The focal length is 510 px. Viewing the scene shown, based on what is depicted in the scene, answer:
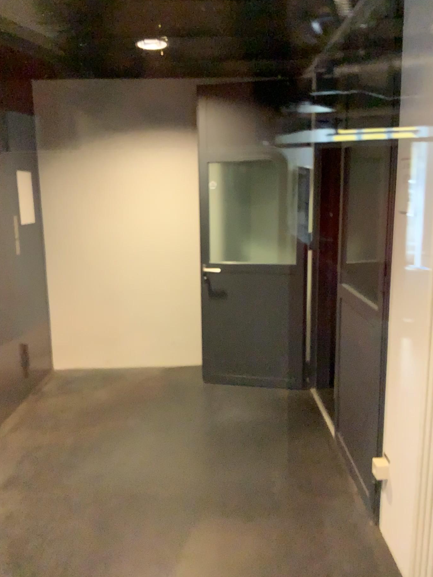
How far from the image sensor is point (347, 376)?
2986mm

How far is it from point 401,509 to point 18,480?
6.92 feet

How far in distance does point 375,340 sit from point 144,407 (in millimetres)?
2087

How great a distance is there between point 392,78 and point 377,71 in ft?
0.44

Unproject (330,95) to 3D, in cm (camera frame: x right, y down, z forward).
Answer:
(69, -118, 311)

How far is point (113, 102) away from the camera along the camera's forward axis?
4.41 meters

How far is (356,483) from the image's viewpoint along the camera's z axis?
107 inches

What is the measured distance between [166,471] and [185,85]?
123 inches

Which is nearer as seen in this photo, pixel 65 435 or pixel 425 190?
pixel 425 190

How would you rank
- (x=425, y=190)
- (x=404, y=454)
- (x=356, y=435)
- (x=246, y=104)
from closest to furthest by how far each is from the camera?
(x=425, y=190) → (x=404, y=454) → (x=356, y=435) → (x=246, y=104)

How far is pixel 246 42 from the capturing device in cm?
330

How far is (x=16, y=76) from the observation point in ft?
12.4

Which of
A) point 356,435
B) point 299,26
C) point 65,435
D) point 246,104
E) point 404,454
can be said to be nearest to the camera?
point 404,454

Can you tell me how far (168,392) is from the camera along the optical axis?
4.18 metres

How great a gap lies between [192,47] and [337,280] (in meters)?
1.82

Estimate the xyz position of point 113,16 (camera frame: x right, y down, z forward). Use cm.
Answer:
(-57, -152, 285)

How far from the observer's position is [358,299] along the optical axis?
9.02 ft

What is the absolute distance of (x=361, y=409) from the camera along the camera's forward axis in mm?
2628

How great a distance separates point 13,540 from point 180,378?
2.21m

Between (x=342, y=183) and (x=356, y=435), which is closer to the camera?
(x=356, y=435)

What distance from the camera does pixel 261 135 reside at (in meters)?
4.04

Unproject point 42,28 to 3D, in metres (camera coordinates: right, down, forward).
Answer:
(-1.02, -1.52, 2.98)
